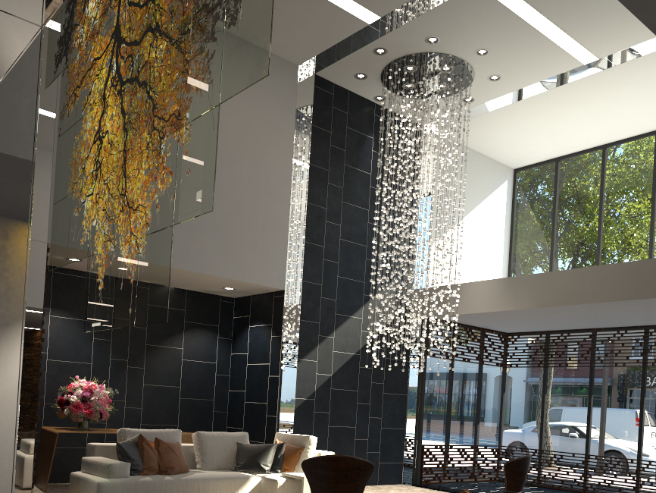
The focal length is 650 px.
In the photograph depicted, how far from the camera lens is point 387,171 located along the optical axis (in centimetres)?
1088

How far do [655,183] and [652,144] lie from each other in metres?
0.67

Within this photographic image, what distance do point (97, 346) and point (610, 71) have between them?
25.6 ft

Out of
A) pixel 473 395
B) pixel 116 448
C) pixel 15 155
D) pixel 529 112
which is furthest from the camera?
pixel 473 395

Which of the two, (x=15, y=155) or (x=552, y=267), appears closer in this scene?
(x=15, y=155)

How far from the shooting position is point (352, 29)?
9012 millimetres

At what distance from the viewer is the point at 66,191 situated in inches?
217

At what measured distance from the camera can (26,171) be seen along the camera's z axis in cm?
295

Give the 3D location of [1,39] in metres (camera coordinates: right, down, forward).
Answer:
(-1.37, -0.85, 2.99)

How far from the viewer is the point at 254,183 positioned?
9131mm

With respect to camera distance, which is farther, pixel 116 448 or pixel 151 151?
pixel 116 448

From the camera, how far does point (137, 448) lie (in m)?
6.19

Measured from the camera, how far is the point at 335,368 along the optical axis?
959 centimetres

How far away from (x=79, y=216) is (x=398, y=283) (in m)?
5.57

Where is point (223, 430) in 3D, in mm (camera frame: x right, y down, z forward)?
(-1598, 2767, 9649)

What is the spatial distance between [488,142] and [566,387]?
4.45 meters

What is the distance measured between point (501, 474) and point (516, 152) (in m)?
5.85

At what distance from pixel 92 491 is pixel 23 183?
3.76 meters

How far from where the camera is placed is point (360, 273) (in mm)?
10190

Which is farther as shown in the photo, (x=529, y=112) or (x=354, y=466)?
(x=529, y=112)

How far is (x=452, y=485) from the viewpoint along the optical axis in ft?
34.8

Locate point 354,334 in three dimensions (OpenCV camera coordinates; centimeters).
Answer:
(41, 133, 995)

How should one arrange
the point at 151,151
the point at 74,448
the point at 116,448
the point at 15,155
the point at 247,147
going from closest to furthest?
the point at 15,155 < the point at 151,151 < the point at 116,448 < the point at 74,448 < the point at 247,147
